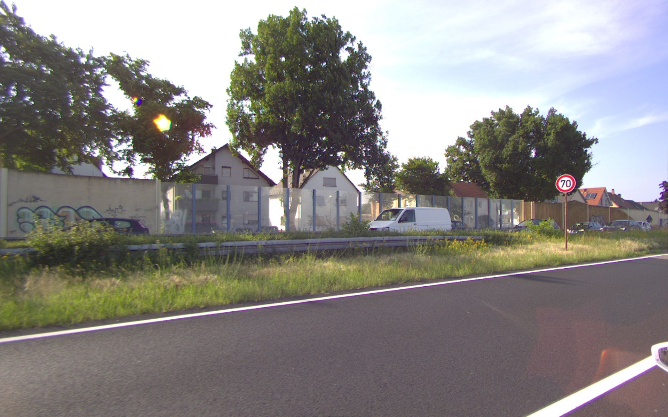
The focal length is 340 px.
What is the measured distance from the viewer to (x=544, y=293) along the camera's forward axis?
6.42 meters

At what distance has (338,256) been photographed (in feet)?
30.4

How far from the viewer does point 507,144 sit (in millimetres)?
37654

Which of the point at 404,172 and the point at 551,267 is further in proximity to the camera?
the point at 404,172

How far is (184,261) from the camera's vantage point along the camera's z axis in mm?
7450

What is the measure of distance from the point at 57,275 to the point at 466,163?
47.3m

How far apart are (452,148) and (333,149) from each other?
24.2m

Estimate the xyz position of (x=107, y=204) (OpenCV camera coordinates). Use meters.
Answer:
(-11.47, -0.29, 17.13)

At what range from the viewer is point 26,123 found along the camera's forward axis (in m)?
19.4

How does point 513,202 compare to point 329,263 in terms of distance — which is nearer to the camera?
point 329,263

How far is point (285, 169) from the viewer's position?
28593 mm

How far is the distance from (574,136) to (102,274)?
43410 millimetres

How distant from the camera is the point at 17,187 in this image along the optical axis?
50.4 feet

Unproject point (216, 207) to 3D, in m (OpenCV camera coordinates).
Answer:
(-14.28, -0.43, 40.61)

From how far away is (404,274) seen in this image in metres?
7.52

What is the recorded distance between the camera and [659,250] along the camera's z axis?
46.2ft

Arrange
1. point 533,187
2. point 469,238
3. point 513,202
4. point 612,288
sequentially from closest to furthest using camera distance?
1. point 612,288
2. point 469,238
3. point 533,187
4. point 513,202

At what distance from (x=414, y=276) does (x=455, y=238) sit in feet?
17.6

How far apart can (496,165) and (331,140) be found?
2257cm

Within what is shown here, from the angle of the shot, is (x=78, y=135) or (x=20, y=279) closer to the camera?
(x=20, y=279)

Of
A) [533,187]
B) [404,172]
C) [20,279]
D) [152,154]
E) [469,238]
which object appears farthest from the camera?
[533,187]

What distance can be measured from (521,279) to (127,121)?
20310 mm

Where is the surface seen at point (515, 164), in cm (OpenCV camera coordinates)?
(1961, -487, 3764)
